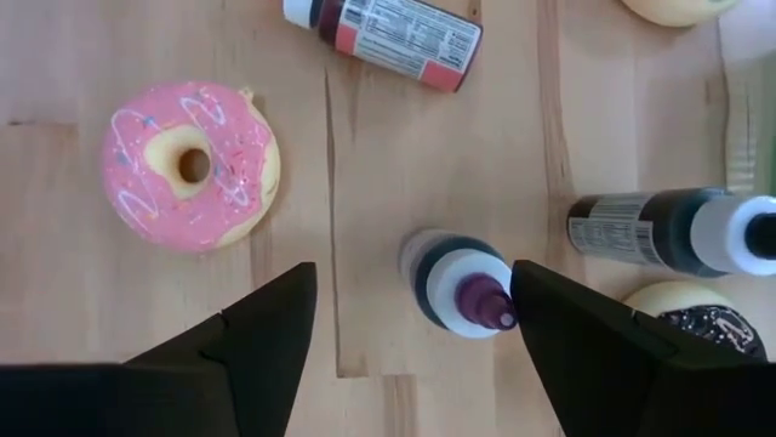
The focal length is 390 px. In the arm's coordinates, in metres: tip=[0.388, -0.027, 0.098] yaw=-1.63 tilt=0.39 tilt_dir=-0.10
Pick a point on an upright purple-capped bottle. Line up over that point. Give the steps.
Upright purple-capped bottle: pixel (461, 285)
Going straight down, the gripper lands at: (413, 268)
Gap right in the picture ~ 0.012 m
Gap up in the picture ~ -0.002 m
Picture right, in the arm's axes = (cos(yaw), sin(yaw)) = (cos(-1.63), sin(-1.63)) = (-0.059, -0.998)
Picture up, in the arm's axes = (-sin(yaw), cos(yaw)) = (0.998, -0.059)
Move = gap right * picture right + gap up * picture up = 0.012 * (-0.059, -0.998) + (-0.002) * (0.998, -0.059) = (-0.003, -0.012) m
Goal = tip + move = (0.388, -0.027) + (-0.003, -0.012) = (0.385, -0.039) m
Length of the move = sqrt((-0.003)**2 + (-0.012)**2) = 0.012 m
Lined up before moving (within 0.02 m)? 0.012 < 0.02, so yes
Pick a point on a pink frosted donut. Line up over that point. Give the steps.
Pink frosted donut: pixel (189, 164)
Going straight down, the gripper lands at: (413, 268)
Gap right in the picture ~ -0.111 m
Gap up in the picture ~ 0.047 m
Picture right, in the arm's axes = (cos(yaw), sin(yaw)) = (cos(-1.63), sin(-1.63)) = (-0.059, -0.998)
Picture up, in the arm's axes = (-sin(yaw), cos(yaw)) = (0.998, -0.059)
Move = gap right * picture right + gap up * picture up = -0.111 * (-0.059, -0.998) + 0.047 * (0.998, -0.059) = (0.053, 0.108) m
Goal = tip + move = (0.388, -0.027) + (0.053, 0.108) = (0.441, 0.081) m
Length of the move = sqrt(0.053**2 + 0.108**2) = 0.120 m
Lined up before moving (within 0.02 m)? 0.120 >= 0.02, so no
